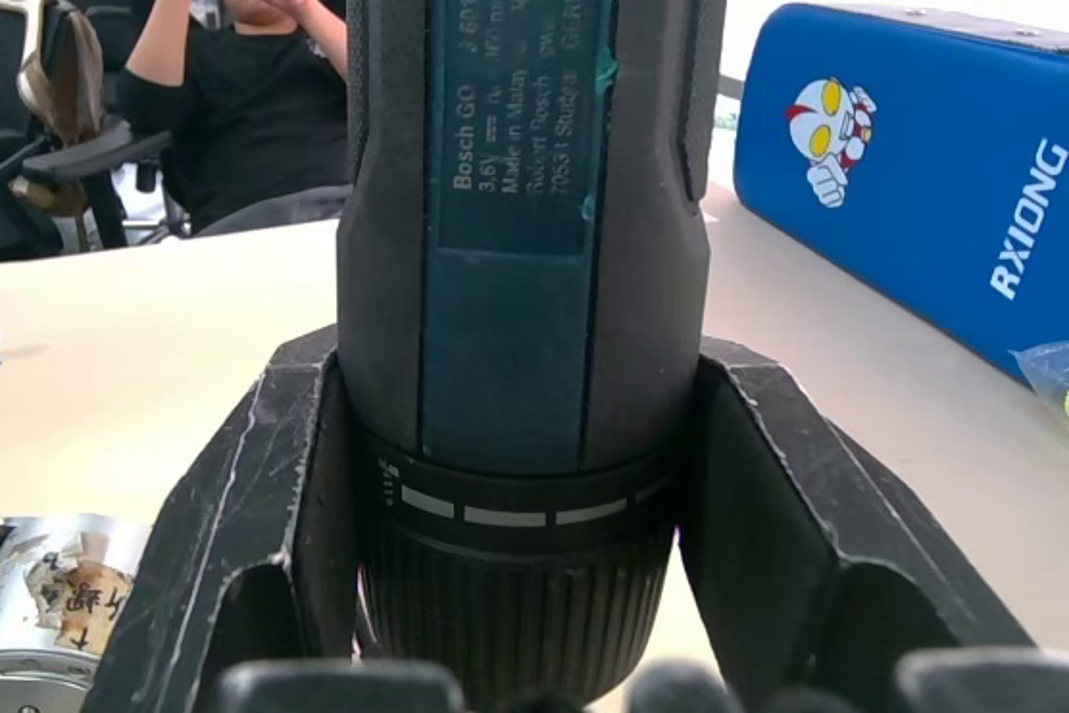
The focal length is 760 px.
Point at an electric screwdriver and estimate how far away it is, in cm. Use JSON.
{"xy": [537, 2], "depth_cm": 6.0}
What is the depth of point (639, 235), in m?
0.065
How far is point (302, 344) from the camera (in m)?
0.082
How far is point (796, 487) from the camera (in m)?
0.060
